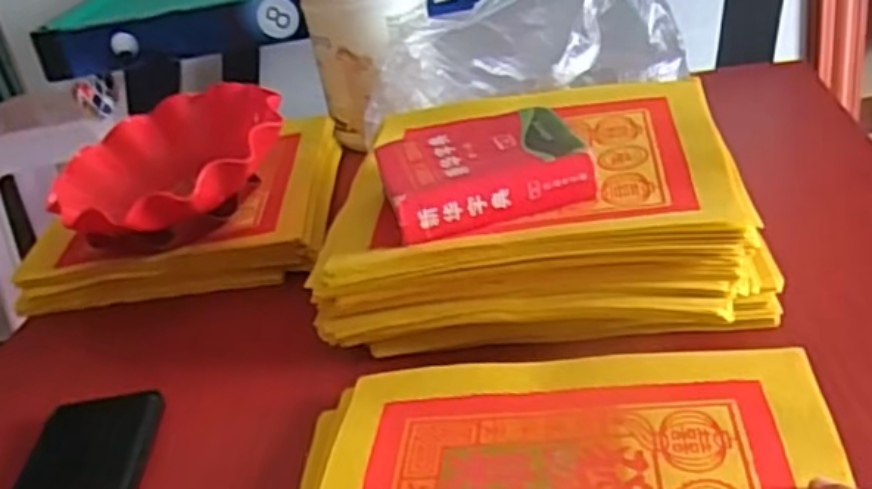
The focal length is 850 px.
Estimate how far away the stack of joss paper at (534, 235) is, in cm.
61.7
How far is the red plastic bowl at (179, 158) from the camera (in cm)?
69.1
